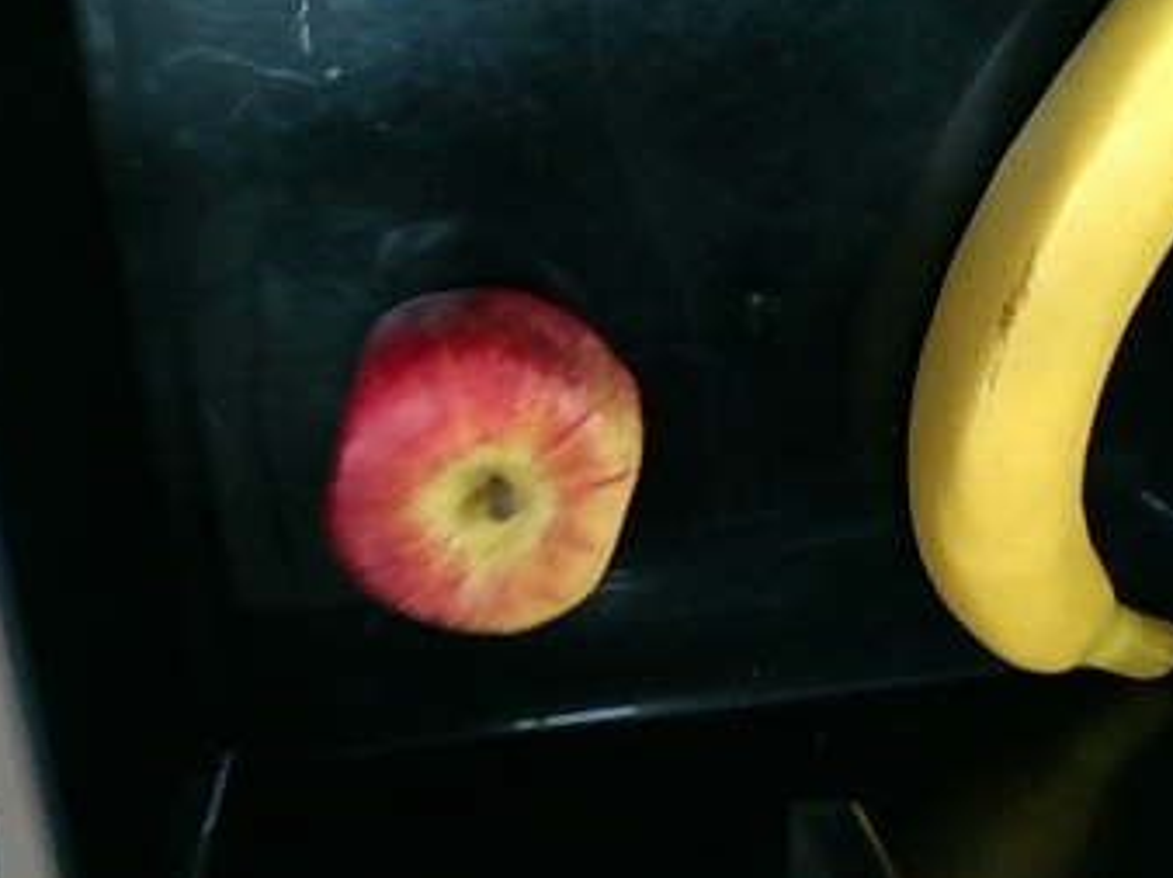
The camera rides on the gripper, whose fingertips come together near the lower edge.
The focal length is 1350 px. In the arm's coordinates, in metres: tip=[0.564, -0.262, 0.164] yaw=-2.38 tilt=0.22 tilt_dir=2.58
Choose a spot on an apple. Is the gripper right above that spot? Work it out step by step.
Apple: at (494, 418)
Spot straight below the gripper: (402, 481)
Error right in the image ~ 0.019 m
Error up in the image ~ 0.012 m
Image right, in the arm's axes = (cos(yaw), sin(yaw)) = (cos(-2.38), sin(-2.38)) = (-0.724, -0.690)
Image up, in the arm's axes = (-sin(yaw), cos(yaw)) = (0.690, -0.724)
Move = error right * image right + error up * image up = 0.019 * (-0.724, -0.690) + 0.012 * (0.690, -0.724) = (-0.005, -0.022) m
Goal = tip + move = (0.564, -0.262) + (-0.005, -0.022) = (0.559, -0.284) m
Distance to move = sqrt((-0.005)**2 + (-0.022)**2) = 0.023 m
Lined up (within 0.02 m)? 0.023 >= 0.02, so no
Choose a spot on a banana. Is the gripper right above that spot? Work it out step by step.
Banana: at (1143, 116)
Spot straight below the gripper: (402, 481)
Error right in the image ~ 0.160 m
Error up in the image ~ 0.064 m
Image right, in the arm's axes = (cos(yaw), sin(yaw)) = (cos(-2.38), sin(-2.38)) = (-0.724, -0.690)
Image up, in the arm's axes = (-sin(yaw), cos(yaw)) = (0.690, -0.724)
Move = error right * image right + error up * image up = 0.160 * (-0.724, -0.690) + 0.064 * (0.690, -0.724) = (-0.072, -0.157) m
Goal = tip + move = (0.564, -0.262) + (-0.072, -0.157) = (0.492, -0.419) m
Distance to move = sqrt((-0.072)**2 + (-0.157)**2) = 0.173 m
Lined up (within 0.02 m)? 0.173 >= 0.02, so no
